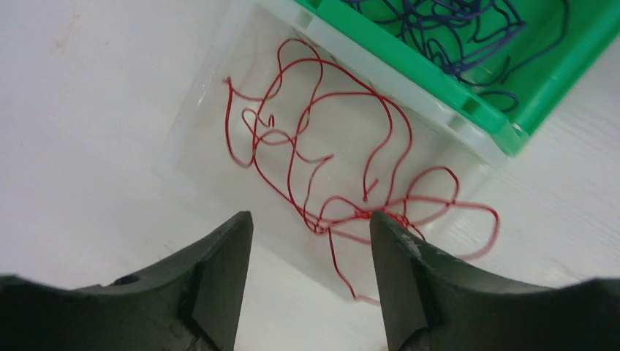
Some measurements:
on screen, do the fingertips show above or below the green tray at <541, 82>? below
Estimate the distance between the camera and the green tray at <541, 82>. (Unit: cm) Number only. 17
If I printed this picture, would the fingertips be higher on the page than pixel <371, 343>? yes
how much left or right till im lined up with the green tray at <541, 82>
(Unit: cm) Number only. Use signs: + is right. 13
